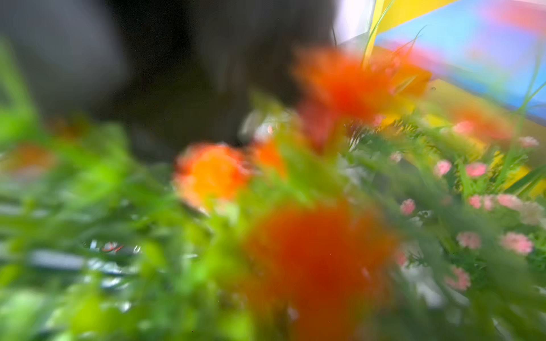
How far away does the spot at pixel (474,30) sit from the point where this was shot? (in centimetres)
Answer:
22.8
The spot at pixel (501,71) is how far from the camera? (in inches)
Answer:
7.1
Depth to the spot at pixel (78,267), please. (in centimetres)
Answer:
3.5
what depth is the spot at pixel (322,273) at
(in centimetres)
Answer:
3.7
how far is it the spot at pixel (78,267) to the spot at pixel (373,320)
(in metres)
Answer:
0.058
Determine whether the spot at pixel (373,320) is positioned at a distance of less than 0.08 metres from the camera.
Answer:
Yes.
